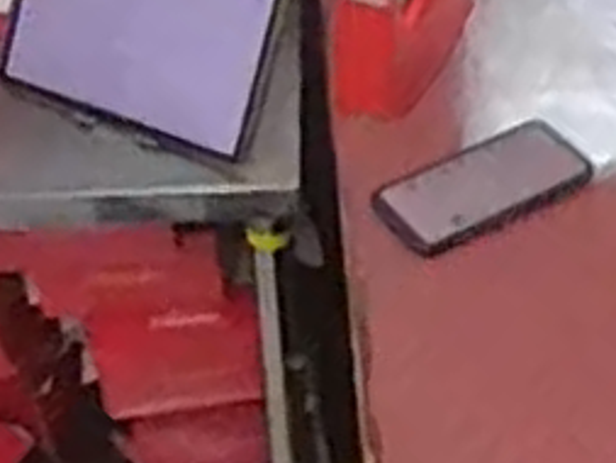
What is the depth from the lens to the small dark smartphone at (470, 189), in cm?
101.6
